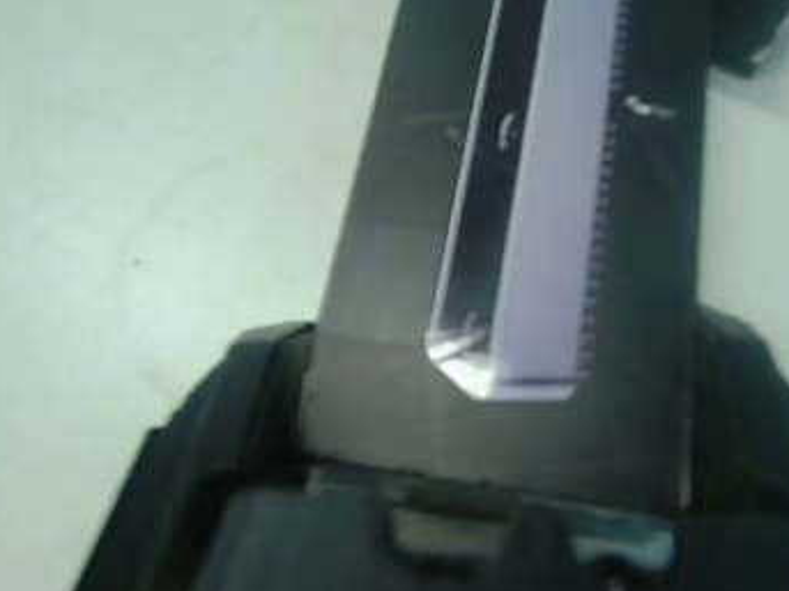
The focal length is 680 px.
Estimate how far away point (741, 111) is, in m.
0.150
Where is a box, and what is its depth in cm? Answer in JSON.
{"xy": [504, 341], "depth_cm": 9.5}
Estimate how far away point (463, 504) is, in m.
0.088
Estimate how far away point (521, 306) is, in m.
0.097
